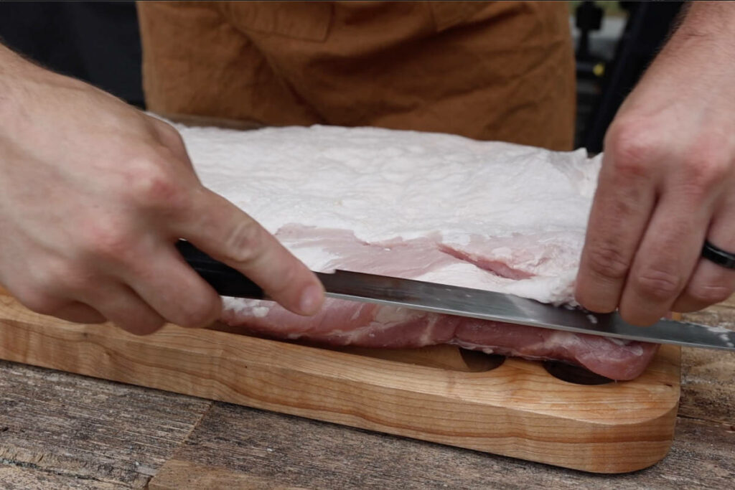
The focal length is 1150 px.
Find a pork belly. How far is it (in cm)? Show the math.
Location: (418, 233)
Edge pixels: (197, 171), (653, 346)
Span in the image = sqrt((653 - 197)^2 + (346 - 171)^2) = 488 px
Actual span ≈ 28.0 cm
Depth = focal length * actual span / span in the image = 1150 * 28.0 / 488 = 66.0 cm
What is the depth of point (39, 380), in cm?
61.6
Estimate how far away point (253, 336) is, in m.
0.62
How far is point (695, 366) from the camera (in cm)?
62.9
